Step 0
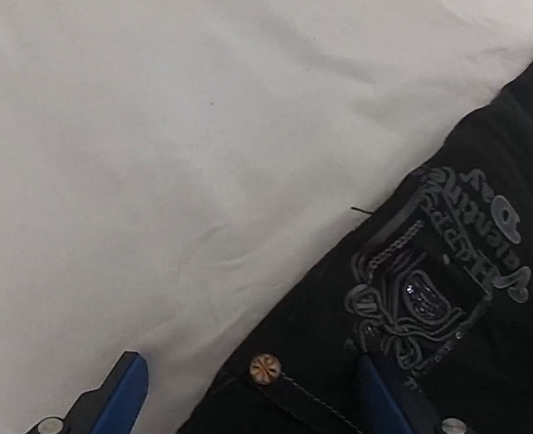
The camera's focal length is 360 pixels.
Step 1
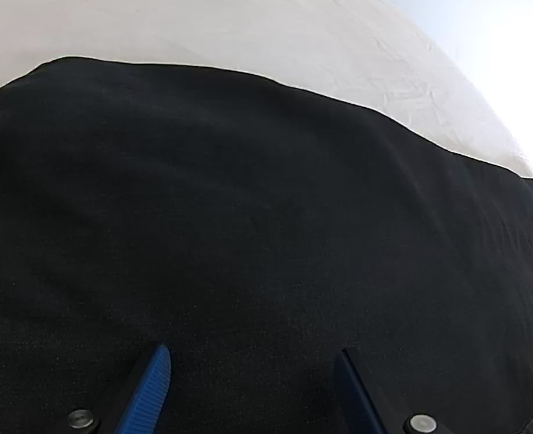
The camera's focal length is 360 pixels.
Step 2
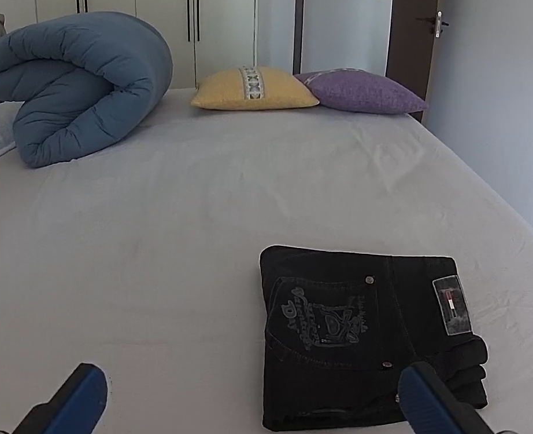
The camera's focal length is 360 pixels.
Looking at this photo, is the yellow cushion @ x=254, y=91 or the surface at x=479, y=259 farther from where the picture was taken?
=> the yellow cushion @ x=254, y=91
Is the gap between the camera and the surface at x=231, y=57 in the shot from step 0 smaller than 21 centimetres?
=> yep
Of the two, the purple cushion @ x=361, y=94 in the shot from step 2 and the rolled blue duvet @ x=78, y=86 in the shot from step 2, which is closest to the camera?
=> the rolled blue duvet
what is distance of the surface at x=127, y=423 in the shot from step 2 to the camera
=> 31.4 centimetres
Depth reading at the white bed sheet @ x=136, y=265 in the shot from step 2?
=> 55.6 centimetres
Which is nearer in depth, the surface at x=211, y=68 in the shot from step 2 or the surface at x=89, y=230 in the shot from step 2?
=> the surface at x=89, y=230 in the shot from step 2
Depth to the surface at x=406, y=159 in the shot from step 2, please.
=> 95.5 centimetres
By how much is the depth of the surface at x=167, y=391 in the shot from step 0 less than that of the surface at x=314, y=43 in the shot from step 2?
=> 318.1 centimetres
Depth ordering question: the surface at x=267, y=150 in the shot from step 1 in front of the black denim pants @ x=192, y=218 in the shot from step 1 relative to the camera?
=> nope
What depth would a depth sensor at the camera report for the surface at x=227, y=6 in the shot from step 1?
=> 29.7 centimetres
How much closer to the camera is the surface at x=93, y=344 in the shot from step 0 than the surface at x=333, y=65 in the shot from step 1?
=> 18.6 centimetres
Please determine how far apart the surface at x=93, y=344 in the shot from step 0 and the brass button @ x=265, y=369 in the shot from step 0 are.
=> 6.4 centimetres
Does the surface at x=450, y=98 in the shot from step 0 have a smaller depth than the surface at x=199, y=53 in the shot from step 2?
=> yep
